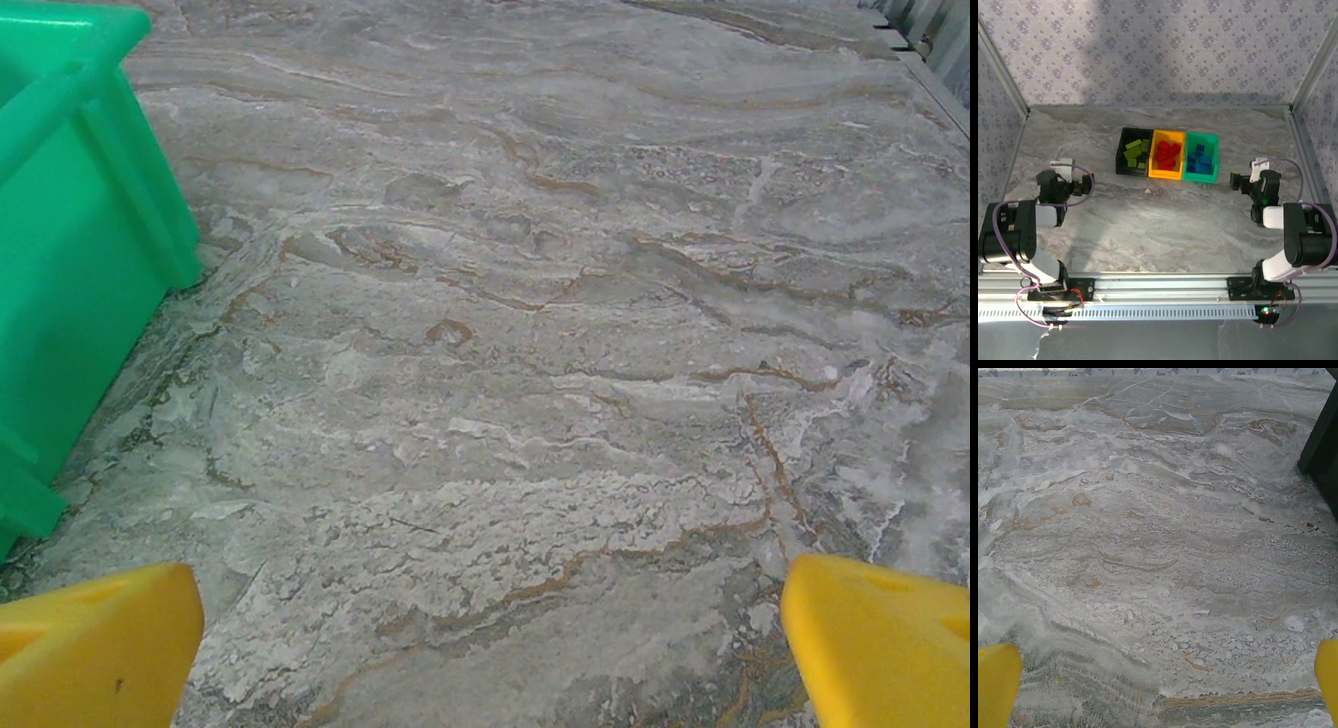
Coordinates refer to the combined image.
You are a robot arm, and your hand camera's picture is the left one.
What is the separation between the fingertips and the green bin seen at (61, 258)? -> 14.2 cm
